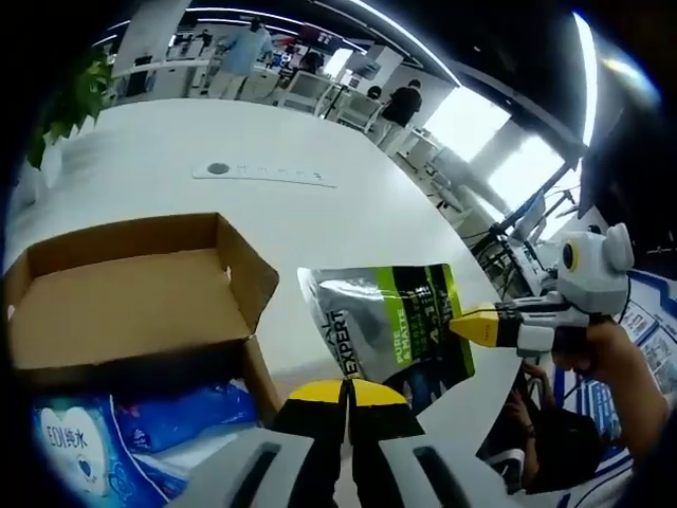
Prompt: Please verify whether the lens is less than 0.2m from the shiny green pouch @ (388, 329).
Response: yes

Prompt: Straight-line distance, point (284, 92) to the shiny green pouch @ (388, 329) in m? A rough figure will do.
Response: Around 2.5m.

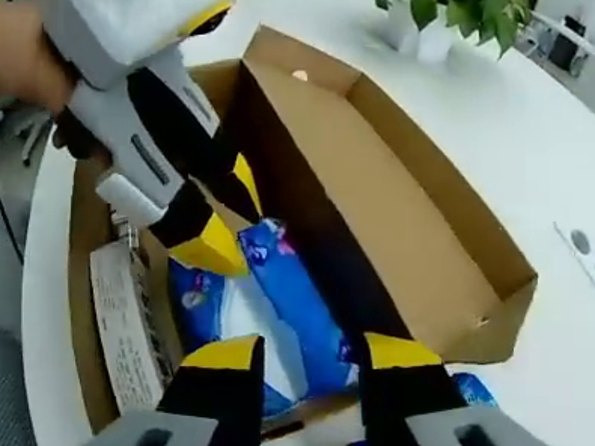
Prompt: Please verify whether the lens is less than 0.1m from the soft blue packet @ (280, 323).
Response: no

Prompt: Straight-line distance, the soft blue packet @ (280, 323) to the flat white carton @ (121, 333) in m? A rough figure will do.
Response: Around 0.1m.

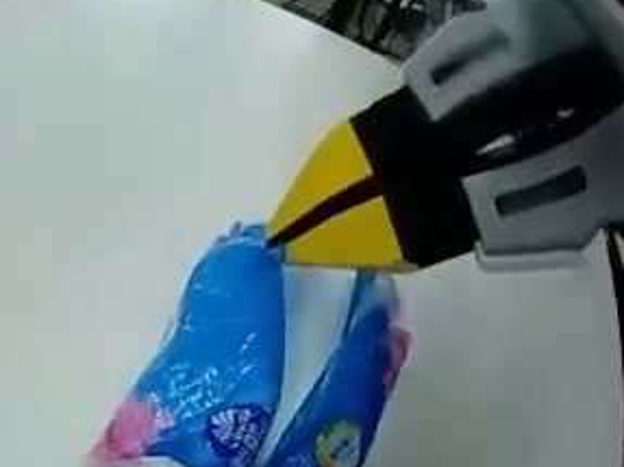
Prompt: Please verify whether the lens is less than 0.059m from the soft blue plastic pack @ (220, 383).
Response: no

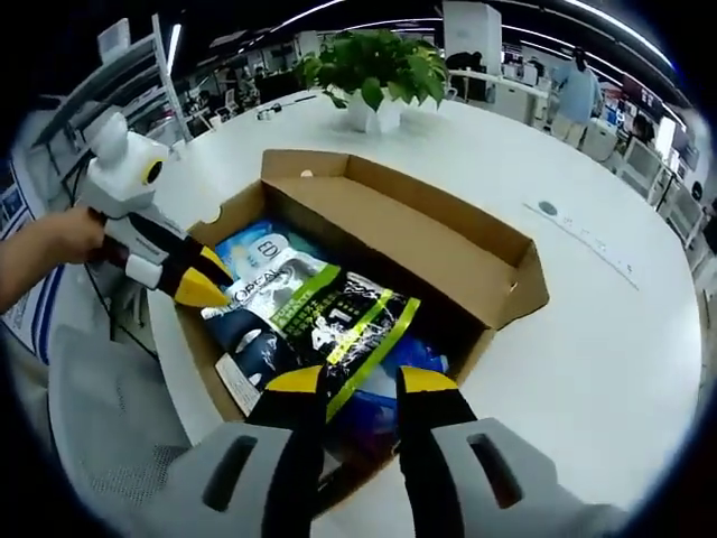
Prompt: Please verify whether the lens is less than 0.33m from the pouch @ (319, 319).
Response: yes

